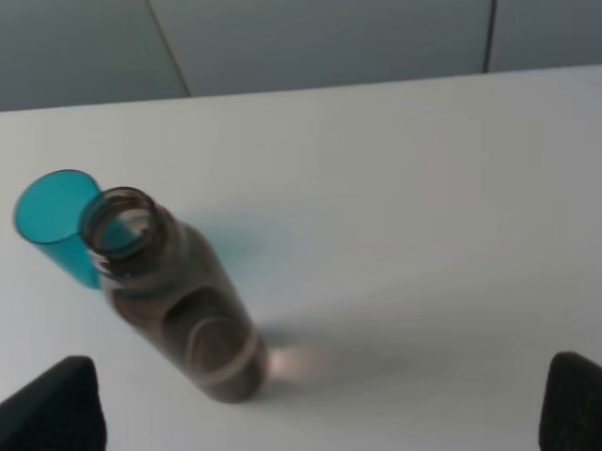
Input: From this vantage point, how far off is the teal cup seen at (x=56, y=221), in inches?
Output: 19.3 in
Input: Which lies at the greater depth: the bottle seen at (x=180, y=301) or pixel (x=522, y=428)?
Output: Pixel (x=522, y=428)
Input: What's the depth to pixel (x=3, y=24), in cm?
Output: 70.4 cm
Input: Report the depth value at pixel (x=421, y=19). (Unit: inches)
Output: 25.8 in
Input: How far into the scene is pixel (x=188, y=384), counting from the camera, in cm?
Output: 45.7 cm
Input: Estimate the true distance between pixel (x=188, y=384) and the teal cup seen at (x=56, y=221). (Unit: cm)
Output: 17.9 cm
